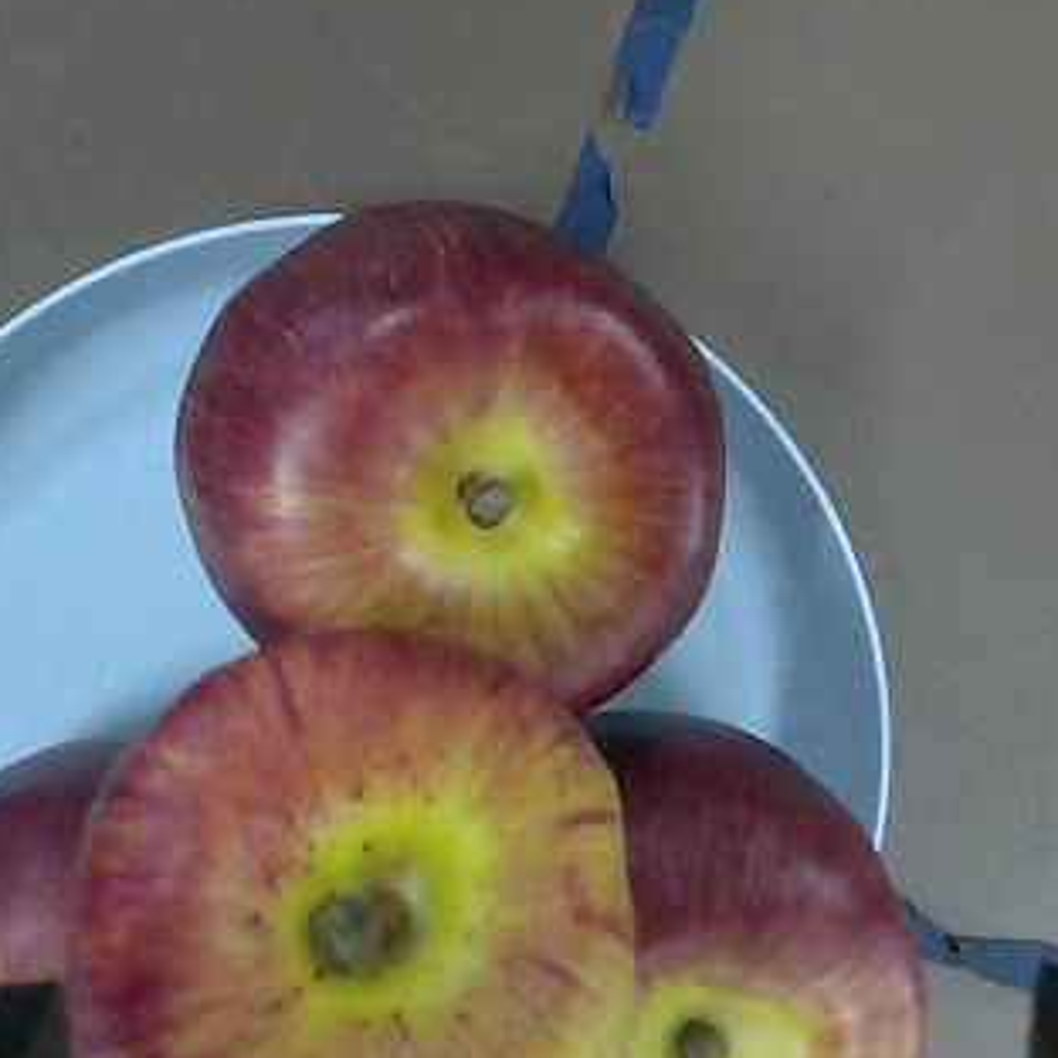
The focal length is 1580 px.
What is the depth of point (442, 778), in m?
0.164
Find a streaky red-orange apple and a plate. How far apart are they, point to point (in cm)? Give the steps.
Streaky red-orange apple: at (452, 428), depth ≈ 20.1 cm
Plate: at (15, 598), depth ≈ 26.6 cm
Difference in the image plane ≈ 7.8 cm
Depth difference = 26.6 − 20.1 = 6.5 cm
Straight-line distance = √(difference in the image plane² + depth difference²) = √(7.8² + 6.5²) = 10.2 cm
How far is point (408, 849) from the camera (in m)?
0.162
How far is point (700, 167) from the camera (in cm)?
27.4
